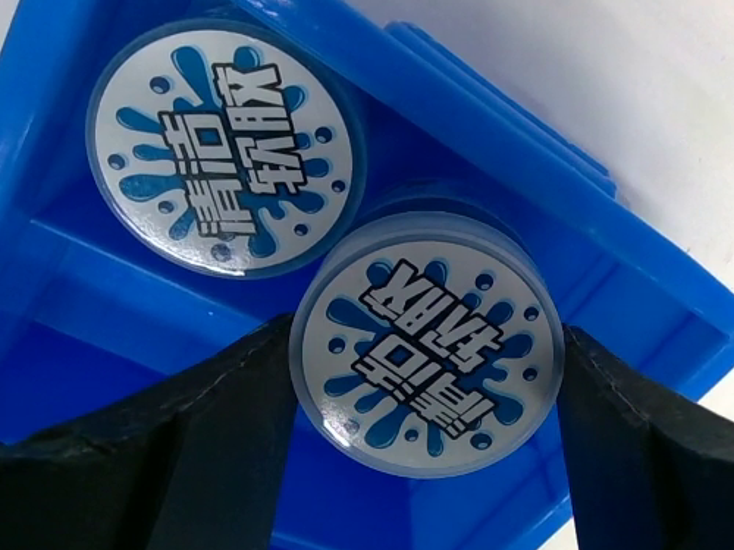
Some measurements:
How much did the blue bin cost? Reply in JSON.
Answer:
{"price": null, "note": "can't tell from the photo"}
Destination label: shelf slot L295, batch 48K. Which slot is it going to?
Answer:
Slot L295
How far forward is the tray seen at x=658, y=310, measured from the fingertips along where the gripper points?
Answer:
3 centimeters.
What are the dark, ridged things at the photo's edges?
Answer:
They look like the gripper's fingers.
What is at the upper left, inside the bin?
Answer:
A round tub with a printed lid
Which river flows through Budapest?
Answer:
The Danube flows through Budapest.
